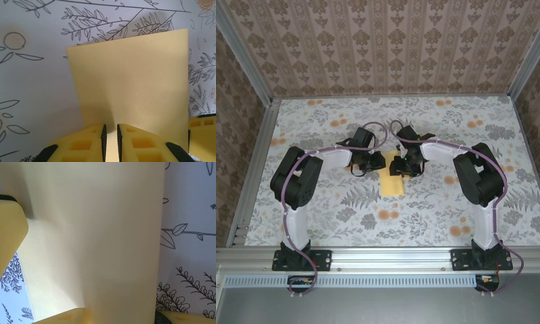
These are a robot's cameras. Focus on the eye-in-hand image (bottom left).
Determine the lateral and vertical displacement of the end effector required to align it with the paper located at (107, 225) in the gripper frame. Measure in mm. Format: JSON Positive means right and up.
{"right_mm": -8, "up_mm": 46}
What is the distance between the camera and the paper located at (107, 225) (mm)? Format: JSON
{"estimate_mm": 77}
